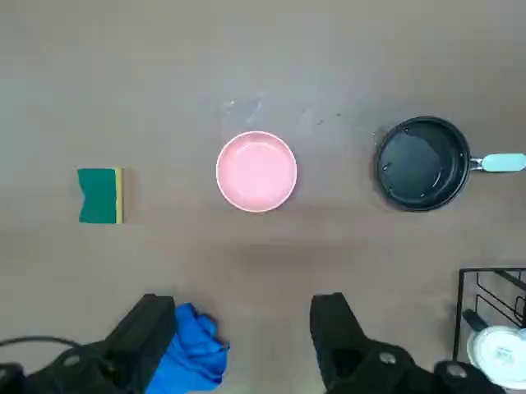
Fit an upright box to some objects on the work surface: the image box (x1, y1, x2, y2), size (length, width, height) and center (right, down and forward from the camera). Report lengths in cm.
- pink plate: [216, 131, 297, 213], [13.5, 13.3, 3.7], [-1.0, -4.5, 56.2] cm
- green sponge: [78, 167, 122, 224], [9.7, 7.9, 2.9], [-29.3, -0.3, 58.3] cm

